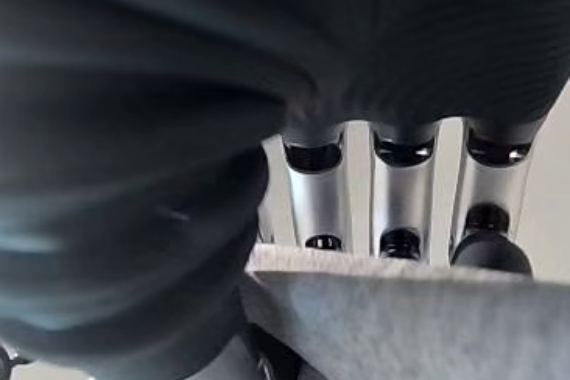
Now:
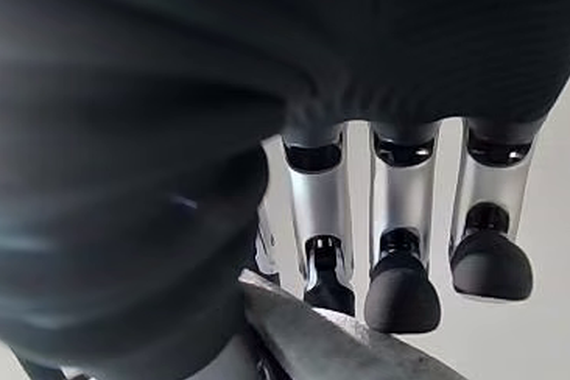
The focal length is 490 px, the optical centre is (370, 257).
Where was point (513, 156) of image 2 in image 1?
on the gripper
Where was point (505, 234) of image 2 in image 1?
on the gripper
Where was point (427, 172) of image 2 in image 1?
on the gripper
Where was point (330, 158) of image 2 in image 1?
on the gripper
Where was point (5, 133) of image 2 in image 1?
on the gripper
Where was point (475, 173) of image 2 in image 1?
on the gripper
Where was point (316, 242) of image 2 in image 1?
on the gripper
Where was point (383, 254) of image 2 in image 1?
on the gripper
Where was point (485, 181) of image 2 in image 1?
on the gripper
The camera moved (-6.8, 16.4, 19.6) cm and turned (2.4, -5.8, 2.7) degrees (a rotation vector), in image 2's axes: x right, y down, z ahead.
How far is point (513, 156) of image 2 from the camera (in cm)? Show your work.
Same point in image 1: it moves with the camera, so can't triangulate
Depth by eye ~ 12.1 cm
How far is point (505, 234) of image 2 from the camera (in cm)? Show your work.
Same point in image 1: it moves with the camera, so can't triangulate
Depth by eye ~ 13.6 cm
